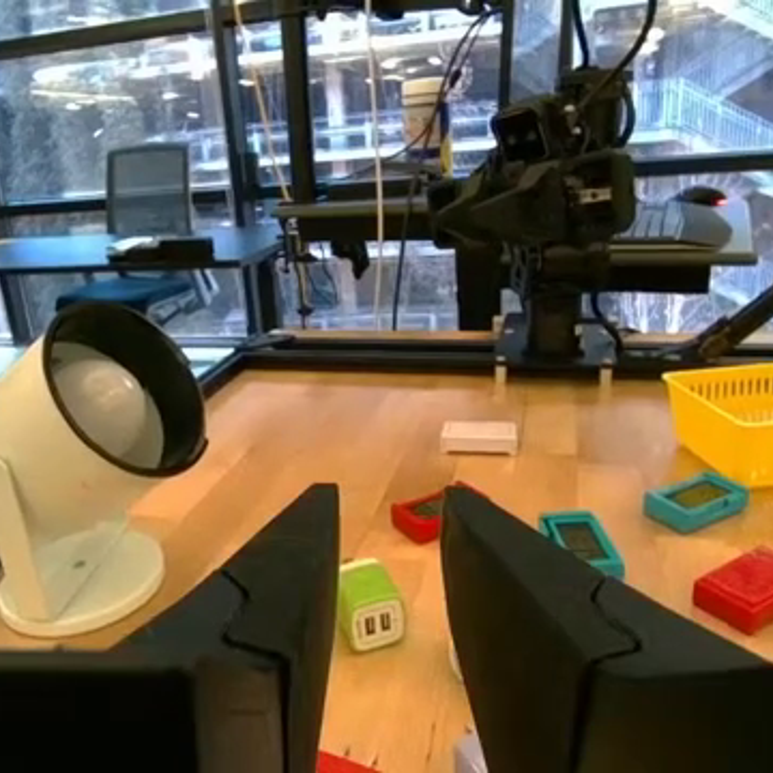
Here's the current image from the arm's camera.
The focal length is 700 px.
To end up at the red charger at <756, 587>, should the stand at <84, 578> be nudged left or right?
right
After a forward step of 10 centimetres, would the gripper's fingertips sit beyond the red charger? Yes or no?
No.
